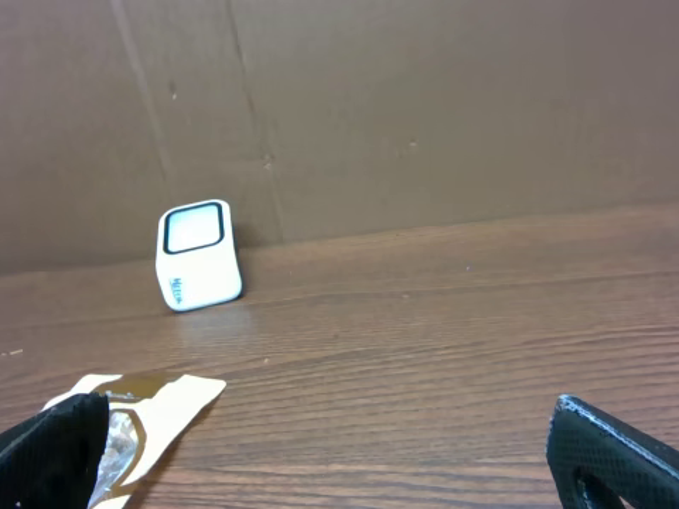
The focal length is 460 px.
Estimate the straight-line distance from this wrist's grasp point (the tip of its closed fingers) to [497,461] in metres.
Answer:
0.242

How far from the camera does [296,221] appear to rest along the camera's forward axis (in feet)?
2.149

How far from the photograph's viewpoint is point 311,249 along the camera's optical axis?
0.626 m

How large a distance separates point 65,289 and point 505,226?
61.2cm

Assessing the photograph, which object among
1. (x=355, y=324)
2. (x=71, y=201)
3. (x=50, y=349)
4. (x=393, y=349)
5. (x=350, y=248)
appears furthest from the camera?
(x=71, y=201)

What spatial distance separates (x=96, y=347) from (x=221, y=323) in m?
0.139

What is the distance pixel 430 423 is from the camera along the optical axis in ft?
1.073

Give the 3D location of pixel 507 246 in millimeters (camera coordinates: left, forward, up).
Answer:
(-197, 547, 9)

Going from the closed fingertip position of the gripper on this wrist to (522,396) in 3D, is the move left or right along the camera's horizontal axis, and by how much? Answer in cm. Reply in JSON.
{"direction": "right", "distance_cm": 13.6}

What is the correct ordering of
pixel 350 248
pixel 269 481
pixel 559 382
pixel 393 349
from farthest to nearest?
pixel 350 248 > pixel 393 349 > pixel 559 382 > pixel 269 481

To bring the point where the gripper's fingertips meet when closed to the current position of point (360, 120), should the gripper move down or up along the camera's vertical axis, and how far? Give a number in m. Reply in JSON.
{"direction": "up", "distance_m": 0.205}

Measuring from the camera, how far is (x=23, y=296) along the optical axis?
0.643 m

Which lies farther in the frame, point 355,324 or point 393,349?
point 355,324

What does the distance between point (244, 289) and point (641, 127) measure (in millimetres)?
517

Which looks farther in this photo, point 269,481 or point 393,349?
point 393,349

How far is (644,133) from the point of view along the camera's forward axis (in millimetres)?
561

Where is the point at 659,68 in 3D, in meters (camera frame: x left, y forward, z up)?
(-0.364, 0.530, 0.212)

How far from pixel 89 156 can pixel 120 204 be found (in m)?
0.079

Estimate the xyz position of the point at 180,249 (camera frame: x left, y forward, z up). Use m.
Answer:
(0.185, 0.525, 0.006)

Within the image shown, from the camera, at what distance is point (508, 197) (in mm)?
611

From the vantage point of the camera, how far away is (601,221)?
1.863 ft

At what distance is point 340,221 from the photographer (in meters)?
0.649

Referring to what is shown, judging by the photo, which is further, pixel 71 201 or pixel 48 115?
pixel 71 201

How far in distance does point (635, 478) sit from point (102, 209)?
0.733 m

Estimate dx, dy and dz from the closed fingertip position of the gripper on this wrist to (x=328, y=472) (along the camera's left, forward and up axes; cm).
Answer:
(0.4, 20.8, -11.0)

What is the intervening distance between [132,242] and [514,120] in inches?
22.35

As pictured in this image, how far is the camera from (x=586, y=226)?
1.834ft
